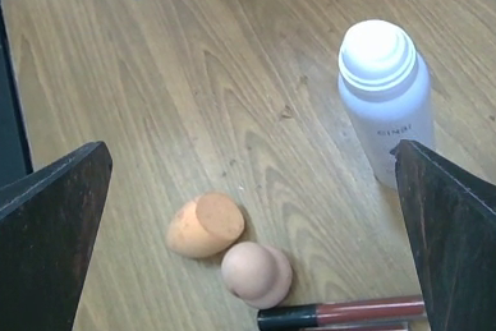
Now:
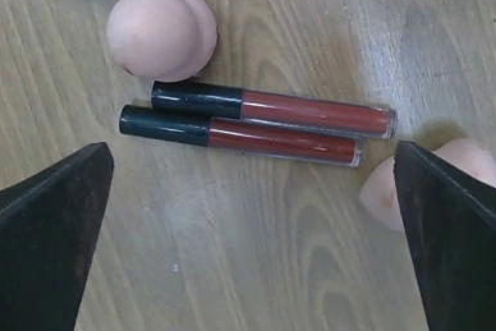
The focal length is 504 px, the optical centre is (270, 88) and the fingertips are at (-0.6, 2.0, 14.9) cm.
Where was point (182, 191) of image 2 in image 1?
out of view
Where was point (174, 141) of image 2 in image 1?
out of view
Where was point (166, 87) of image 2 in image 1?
[266, 312]
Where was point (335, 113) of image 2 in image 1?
[384, 306]
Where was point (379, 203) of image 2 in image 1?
out of view
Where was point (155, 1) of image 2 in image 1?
[247, 248]
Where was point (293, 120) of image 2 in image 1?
[356, 318]
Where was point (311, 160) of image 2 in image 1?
out of view
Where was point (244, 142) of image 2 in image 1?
out of view
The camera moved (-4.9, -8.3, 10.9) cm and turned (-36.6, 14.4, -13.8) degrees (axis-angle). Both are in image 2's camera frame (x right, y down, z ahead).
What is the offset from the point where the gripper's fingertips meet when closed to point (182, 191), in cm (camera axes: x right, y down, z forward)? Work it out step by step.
Same point in image 1: out of view, so can't triangulate
Estimated depth: about 22.9 cm
Right of the camera = (x - centre x) * depth / focal length = (182 - 270) * 22.9 / 504 = -4.0 cm
Down from the camera = (y - centre y) * depth / focal length = (191 - 88) * 22.9 / 504 = 4.7 cm
Offset = (right, down, depth) - fingertips = (-4.0, 4.7, 22.9) - (-0.6, 2.0, 14.9) = (-3.4, 2.7, 8.0) cm
Between the fingers? no
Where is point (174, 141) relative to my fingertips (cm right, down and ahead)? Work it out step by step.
Same point in image 1: out of view, so can't triangulate
Estimated depth: about 21.7 cm
Right of the camera = (x - centre x) * depth / focal length = (174 - 270) * 21.7 / 504 = -4.1 cm
Down from the camera = (y - centre y) * depth / focal length = (141 - 88) * 21.7 / 504 = 2.3 cm
Offset = (right, down, depth) - fingertips = (-4.1, 2.3, 21.7) - (-0.6, 2.0, 14.9) = (-3.5, 0.3, 6.8) cm
Between the fingers? no
